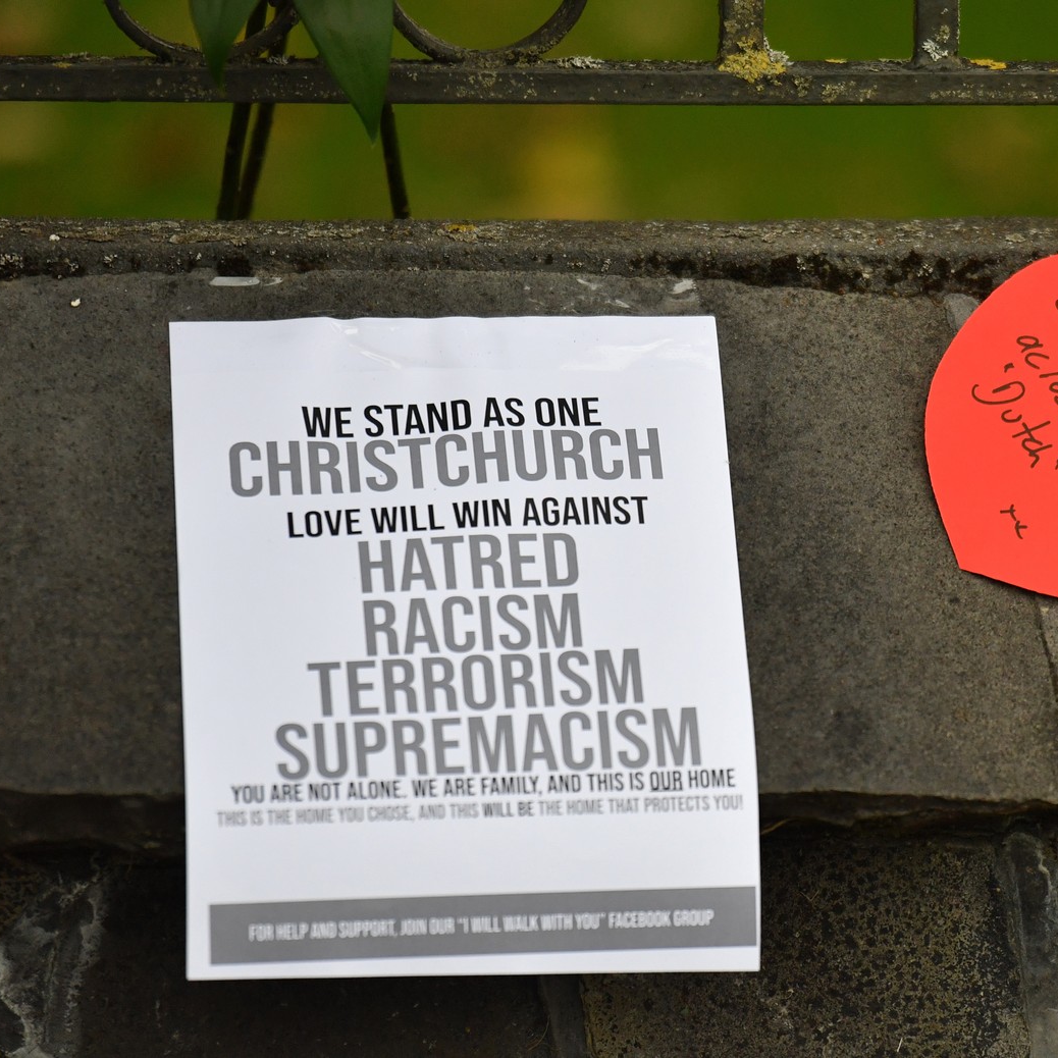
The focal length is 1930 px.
the white paper flyer z-depth	70.4 cm.
width of the white paper flyer	20.5 cm.
